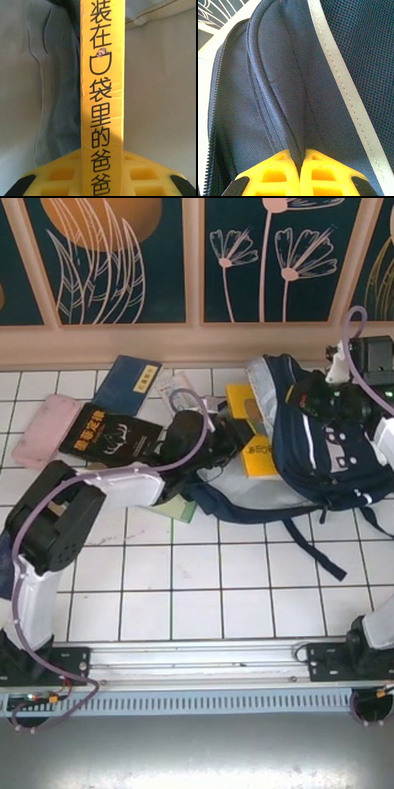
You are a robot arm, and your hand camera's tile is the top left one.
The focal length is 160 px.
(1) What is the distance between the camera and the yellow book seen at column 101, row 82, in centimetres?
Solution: Approximately 5.6 centimetres
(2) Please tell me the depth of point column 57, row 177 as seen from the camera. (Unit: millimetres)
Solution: Approximately 69 millimetres
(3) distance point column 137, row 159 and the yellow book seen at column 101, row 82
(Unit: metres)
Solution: Approximately 0.044 metres
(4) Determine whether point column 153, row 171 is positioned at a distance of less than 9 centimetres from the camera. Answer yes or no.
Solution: Yes
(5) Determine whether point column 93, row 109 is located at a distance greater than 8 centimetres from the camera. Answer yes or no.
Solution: No
